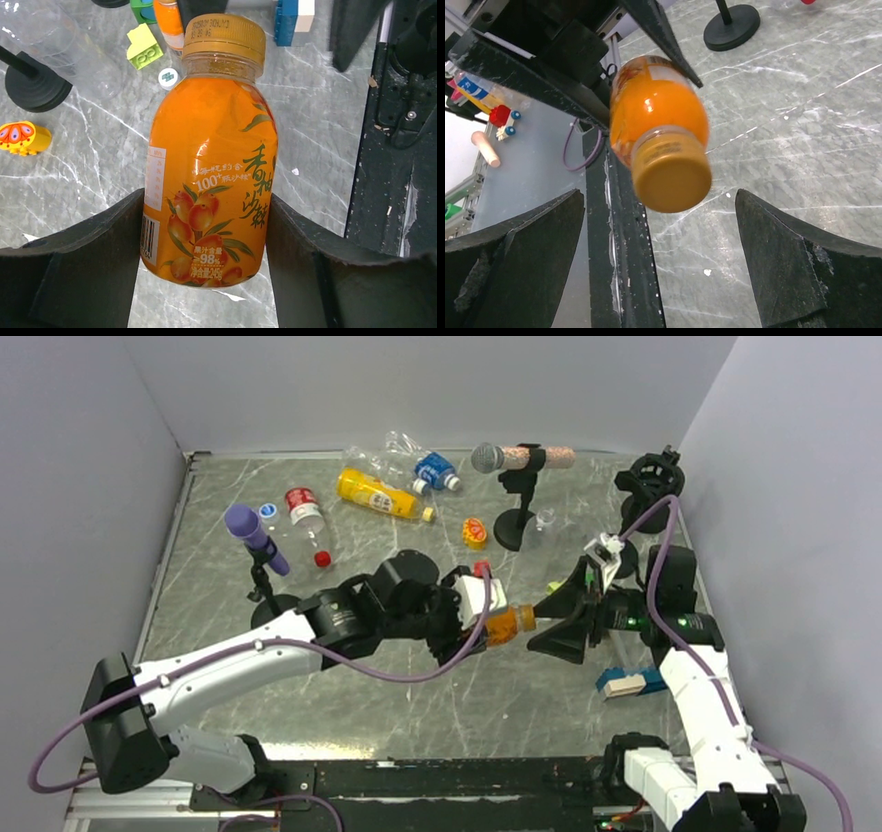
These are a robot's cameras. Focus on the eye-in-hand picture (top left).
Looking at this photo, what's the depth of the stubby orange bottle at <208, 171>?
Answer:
10.5 cm.
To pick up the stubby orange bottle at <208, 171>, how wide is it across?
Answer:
5.7 cm.
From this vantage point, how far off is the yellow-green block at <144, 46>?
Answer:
37.3 cm.
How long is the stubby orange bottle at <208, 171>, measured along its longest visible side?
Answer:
11.4 cm.
